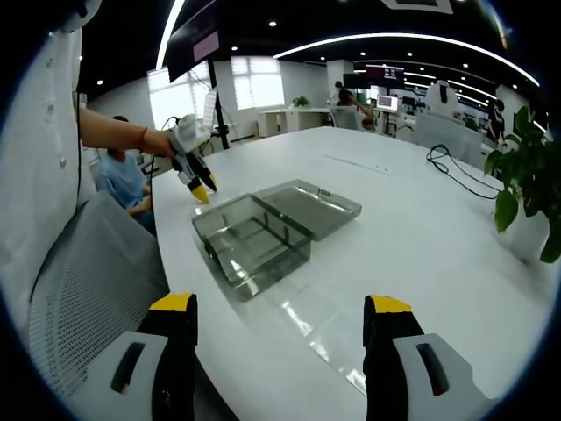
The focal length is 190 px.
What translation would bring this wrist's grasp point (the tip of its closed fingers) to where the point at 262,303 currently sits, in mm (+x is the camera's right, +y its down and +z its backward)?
(-26, 42, -74)

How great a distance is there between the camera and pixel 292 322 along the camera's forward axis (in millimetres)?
175

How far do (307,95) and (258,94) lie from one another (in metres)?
1.826

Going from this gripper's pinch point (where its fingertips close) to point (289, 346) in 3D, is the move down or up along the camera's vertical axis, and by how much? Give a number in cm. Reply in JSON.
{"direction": "down", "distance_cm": 6.9}

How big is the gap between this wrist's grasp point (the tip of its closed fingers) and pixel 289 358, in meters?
0.079

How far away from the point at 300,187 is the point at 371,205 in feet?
0.494

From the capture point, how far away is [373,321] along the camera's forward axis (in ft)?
0.254

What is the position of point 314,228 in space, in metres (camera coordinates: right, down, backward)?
(0.048, 0.020, -0.263)

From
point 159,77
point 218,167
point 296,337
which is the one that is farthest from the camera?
point 159,77

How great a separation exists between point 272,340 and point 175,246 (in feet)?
0.788

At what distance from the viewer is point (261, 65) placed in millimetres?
4216

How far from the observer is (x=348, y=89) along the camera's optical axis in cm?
307.8

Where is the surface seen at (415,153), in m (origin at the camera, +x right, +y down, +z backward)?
(0.611, -0.281, -0.651)

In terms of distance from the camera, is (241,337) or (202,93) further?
(202,93)

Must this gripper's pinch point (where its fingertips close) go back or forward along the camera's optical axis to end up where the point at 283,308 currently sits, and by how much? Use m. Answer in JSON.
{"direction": "forward", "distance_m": 0.065}

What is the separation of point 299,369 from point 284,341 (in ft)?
0.116

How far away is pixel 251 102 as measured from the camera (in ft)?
15.163

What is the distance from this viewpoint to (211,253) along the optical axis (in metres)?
0.216

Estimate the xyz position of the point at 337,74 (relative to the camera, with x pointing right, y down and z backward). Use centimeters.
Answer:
(175.0, -430.0, -433.0)

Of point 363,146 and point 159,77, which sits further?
point 159,77

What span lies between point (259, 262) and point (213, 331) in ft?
0.374

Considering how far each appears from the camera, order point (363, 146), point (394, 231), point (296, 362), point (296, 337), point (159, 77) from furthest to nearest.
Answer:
point (159, 77) > point (363, 146) > point (394, 231) > point (296, 337) > point (296, 362)

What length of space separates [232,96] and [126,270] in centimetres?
542.7

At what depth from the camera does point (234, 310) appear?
19.1cm

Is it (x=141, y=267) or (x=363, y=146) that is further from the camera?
(x=363, y=146)

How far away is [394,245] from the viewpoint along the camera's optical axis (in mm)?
245

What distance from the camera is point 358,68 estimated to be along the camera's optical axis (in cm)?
423.7
